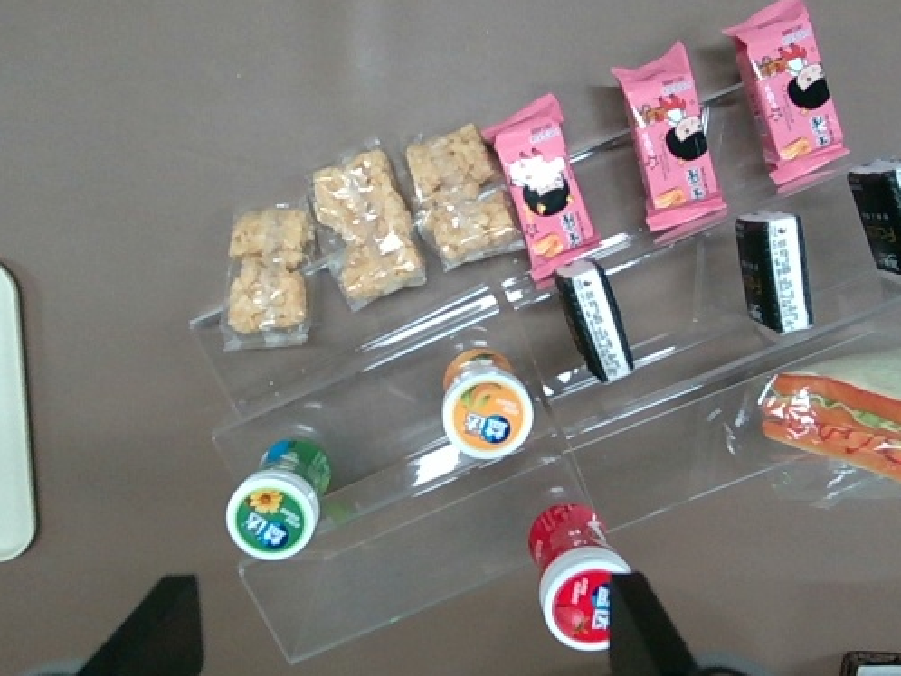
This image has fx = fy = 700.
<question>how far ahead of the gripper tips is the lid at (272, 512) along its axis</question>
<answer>About 269 millimetres</answer>
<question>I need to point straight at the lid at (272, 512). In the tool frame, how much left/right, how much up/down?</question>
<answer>Left by 105 millimetres, then down by 89 millimetres</answer>
